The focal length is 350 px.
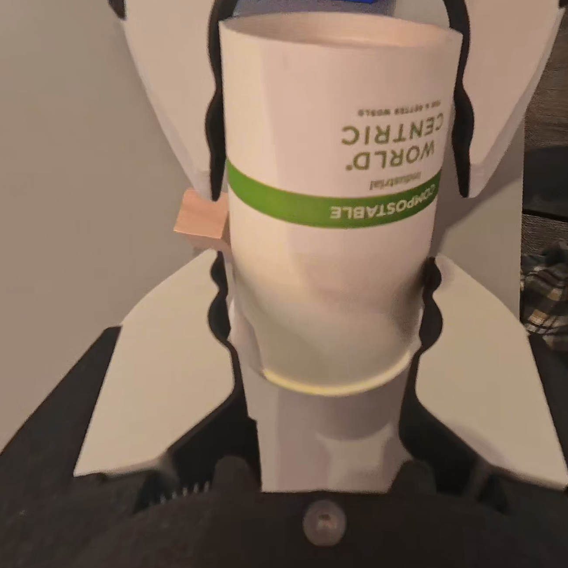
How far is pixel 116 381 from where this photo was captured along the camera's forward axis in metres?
0.079

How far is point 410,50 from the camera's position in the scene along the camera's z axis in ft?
0.230

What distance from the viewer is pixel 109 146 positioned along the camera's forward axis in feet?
1.181

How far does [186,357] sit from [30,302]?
31.6cm

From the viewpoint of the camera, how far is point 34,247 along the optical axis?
1.137 feet

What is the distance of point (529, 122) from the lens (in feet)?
3.458

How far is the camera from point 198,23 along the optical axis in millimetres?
92

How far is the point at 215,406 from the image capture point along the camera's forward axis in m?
0.071

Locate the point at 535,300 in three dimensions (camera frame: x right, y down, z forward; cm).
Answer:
(29.2, 2.0, 37.3)

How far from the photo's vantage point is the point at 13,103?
38.8cm

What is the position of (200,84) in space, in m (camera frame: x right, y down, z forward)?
(-0.022, -0.055, 0.101)

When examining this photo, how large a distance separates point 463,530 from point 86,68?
1.568 feet

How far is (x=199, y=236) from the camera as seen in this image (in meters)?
0.283

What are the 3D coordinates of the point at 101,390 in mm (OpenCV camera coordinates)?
(-36, 22, 77)
